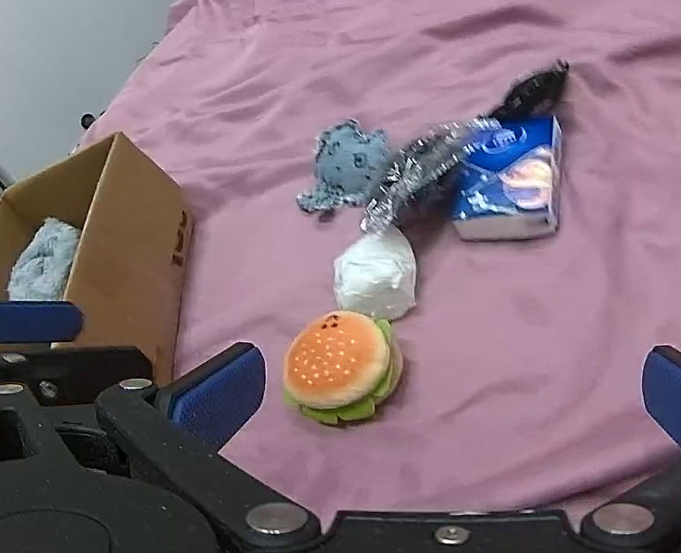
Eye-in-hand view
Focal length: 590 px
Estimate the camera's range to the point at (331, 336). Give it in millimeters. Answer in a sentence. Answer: The depth of the point at (331, 336) is 277 mm.
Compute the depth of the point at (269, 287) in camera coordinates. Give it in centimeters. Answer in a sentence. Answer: The distance from the camera to the point at (269, 287) is 36.8 cm.
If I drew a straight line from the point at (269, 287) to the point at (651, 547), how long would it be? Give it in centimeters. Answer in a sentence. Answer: The vector from the point at (269, 287) to the point at (651, 547) has a length of 32.6 cm.
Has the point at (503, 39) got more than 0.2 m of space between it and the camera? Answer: Yes
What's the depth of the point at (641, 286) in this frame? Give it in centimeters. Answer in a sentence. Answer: Along the camera's viewing axis, the point at (641, 286) is 25.0 cm out.
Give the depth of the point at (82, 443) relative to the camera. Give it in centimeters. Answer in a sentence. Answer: The range from the camera to the point at (82, 443) is 8.7 cm.
